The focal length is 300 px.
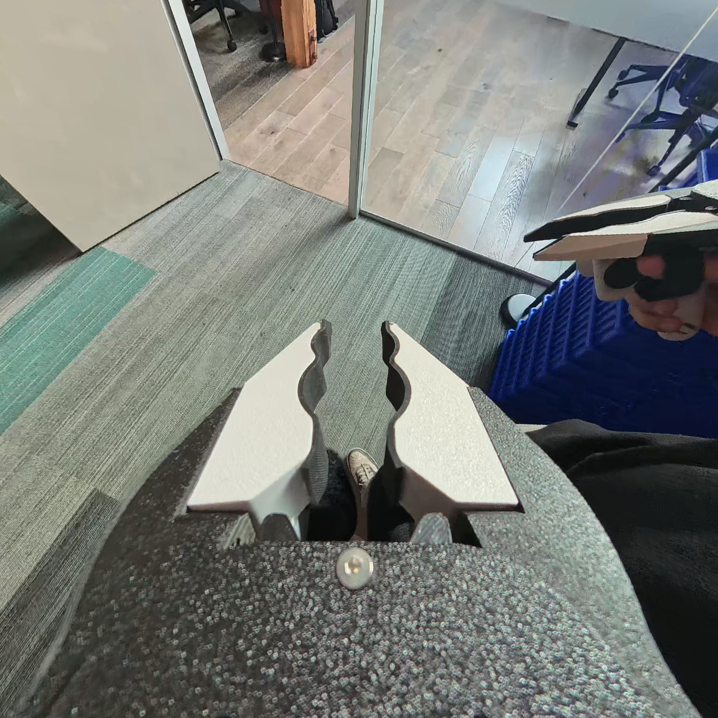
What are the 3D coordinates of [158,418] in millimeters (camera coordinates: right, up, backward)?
(-841, -249, -1266)

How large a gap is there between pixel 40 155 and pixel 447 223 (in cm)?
194.2

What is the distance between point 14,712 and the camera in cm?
89.2

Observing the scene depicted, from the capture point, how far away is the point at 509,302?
1.589 m

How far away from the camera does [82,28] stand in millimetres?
1126

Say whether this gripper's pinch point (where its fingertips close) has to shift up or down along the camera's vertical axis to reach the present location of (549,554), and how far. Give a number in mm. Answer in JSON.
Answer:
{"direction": "down", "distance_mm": 50}

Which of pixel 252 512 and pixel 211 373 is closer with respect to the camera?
pixel 252 512

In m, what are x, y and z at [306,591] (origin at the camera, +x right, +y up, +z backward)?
(-0.008, -0.036, -0.047)

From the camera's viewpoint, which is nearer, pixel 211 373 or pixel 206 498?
pixel 206 498

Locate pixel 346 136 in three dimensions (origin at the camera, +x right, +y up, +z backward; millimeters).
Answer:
(-88, 1558, -2107)

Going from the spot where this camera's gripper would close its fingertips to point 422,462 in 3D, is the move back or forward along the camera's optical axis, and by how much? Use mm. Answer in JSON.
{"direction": "back", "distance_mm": 81}

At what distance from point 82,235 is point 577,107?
349.0 cm

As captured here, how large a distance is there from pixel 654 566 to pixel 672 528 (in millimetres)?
27

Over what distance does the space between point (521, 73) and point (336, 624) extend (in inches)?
152.10

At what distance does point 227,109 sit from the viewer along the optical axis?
2.151 m

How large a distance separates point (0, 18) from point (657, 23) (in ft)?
6.604

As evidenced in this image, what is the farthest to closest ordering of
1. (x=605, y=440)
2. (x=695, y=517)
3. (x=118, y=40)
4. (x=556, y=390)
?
(x=118, y=40)
(x=556, y=390)
(x=605, y=440)
(x=695, y=517)

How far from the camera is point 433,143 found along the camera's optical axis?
213.5 cm

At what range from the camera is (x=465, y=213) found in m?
1.874

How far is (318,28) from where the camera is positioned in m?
2.556

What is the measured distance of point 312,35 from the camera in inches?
90.45

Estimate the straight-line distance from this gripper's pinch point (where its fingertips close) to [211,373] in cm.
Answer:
138.2

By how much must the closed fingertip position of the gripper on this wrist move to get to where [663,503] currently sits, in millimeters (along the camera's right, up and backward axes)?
(208, -113, -53)

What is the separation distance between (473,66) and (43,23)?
9.688 feet

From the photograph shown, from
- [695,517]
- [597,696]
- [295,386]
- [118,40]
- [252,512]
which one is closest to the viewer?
[597,696]

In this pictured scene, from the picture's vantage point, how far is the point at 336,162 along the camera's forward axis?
1.993 m

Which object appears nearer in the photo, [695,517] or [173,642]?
[173,642]
